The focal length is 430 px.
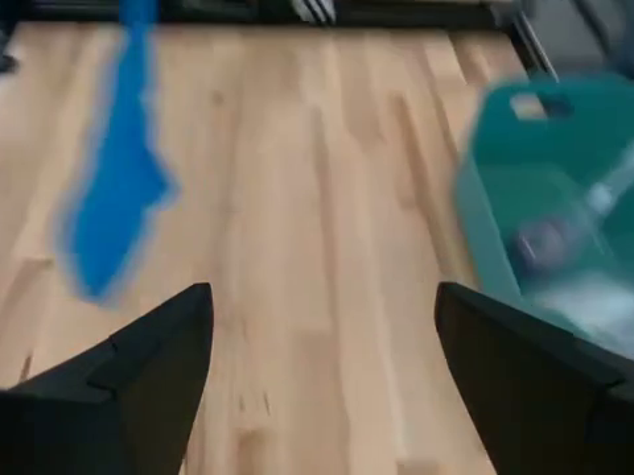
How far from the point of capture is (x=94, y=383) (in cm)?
5.7

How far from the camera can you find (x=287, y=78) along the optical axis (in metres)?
0.572

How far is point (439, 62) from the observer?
2.035 feet

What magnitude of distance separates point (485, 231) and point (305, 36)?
0.398 meters

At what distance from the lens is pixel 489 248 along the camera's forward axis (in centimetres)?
40.2

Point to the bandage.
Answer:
(118, 186)

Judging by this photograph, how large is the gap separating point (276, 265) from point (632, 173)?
0.319 m

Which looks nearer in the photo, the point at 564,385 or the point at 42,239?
the point at 564,385

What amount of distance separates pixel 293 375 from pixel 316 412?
36 mm

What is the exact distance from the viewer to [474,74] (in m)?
0.613

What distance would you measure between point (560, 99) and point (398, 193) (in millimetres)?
192

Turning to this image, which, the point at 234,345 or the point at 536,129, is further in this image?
the point at 536,129

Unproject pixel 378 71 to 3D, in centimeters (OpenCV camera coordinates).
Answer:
(8.4, -22.8, 59.6)

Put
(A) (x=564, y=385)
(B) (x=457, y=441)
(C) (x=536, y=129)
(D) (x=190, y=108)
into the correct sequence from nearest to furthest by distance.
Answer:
(A) (x=564, y=385)
(B) (x=457, y=441)
(C) (x=536, y=129)
(D) (x=190, y=108)

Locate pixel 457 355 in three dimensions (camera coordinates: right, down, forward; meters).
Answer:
(0.031, 0.026, 0.098)

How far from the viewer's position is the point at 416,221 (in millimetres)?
474

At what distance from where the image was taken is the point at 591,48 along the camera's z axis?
1879 millimetres

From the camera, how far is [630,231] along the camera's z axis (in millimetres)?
450
